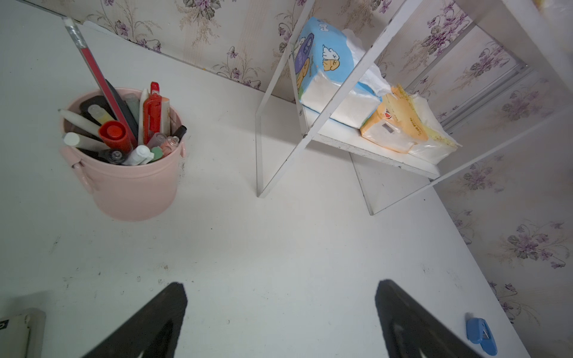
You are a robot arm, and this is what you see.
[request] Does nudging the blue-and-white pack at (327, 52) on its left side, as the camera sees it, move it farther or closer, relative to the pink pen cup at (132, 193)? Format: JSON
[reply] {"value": "farther"}
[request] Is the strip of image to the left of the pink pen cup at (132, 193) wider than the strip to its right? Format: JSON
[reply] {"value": "no"}
